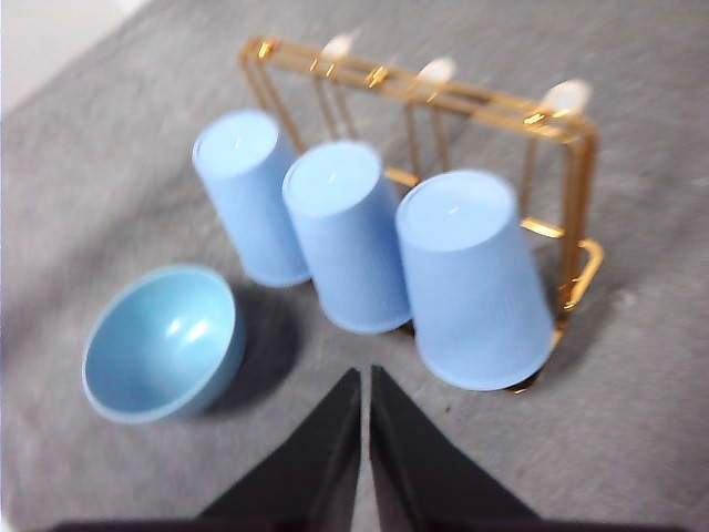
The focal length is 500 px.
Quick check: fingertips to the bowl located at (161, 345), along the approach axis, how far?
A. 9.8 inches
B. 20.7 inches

A

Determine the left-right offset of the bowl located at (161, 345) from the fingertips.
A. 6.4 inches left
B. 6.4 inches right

A

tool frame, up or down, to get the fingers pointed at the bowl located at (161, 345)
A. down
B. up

A

